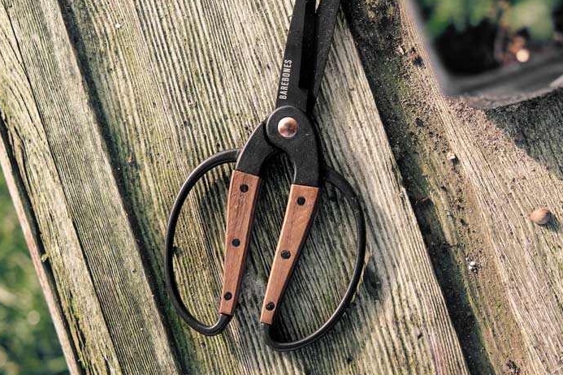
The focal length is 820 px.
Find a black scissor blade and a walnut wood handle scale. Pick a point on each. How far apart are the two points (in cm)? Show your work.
Black scissor blade: at (329, 10), depth ~ 38.8 cm
Walnut wood handle scale: at (237, 235), depth ~ 38.8 cm
Gap in the image plane ~ 11.4 cm
Depth gap = 38.8 - 38.8 = 0.0 cm
Distance = sqrt(gap in the image plane**2 + depth gap**2) = sqrt(11.4**2 + 0.0**2) = 11.4 cm
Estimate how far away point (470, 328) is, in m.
0.40
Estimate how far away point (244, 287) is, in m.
0.40
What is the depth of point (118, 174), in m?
0.40
